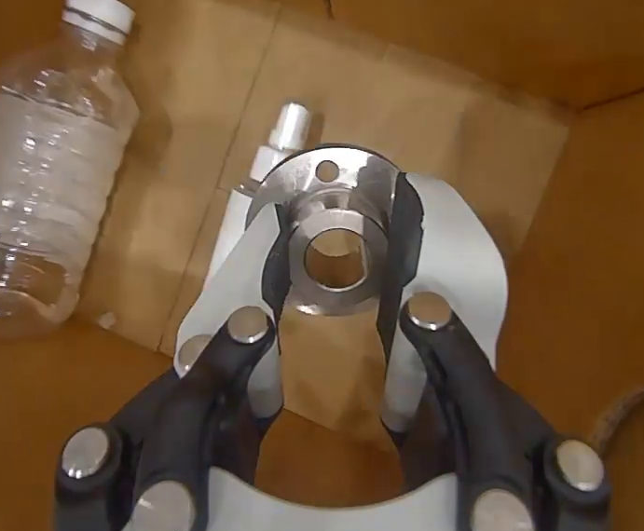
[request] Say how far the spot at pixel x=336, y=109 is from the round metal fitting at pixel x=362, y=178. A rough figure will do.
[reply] 12 cm
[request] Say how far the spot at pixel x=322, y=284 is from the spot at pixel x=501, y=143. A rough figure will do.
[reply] 15 cm
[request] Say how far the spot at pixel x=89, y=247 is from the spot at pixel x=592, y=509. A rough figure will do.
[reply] 27 cm
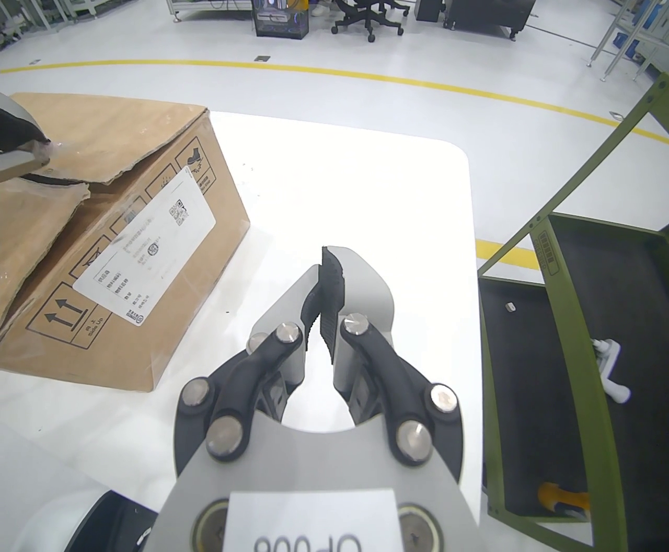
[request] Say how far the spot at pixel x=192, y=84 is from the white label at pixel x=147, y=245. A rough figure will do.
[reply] 221 cm
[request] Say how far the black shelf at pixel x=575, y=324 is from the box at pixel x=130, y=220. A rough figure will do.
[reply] 69 cm
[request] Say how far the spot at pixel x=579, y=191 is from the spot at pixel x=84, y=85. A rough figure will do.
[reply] 356 cm
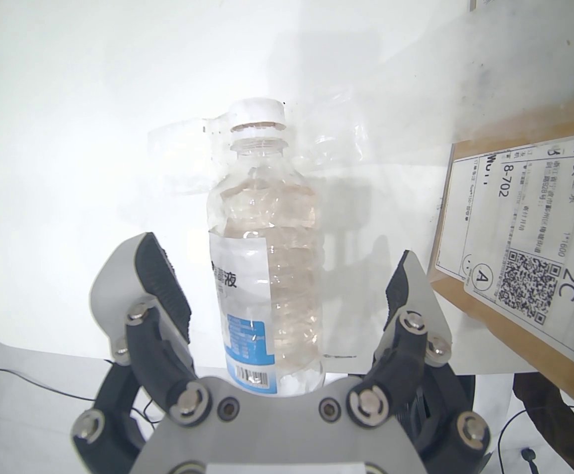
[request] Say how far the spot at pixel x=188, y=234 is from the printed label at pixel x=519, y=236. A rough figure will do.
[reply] 20 cm
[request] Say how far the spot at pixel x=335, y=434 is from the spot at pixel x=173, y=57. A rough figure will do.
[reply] 21 cm
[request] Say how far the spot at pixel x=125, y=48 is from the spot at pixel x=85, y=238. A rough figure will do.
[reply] 14 cm
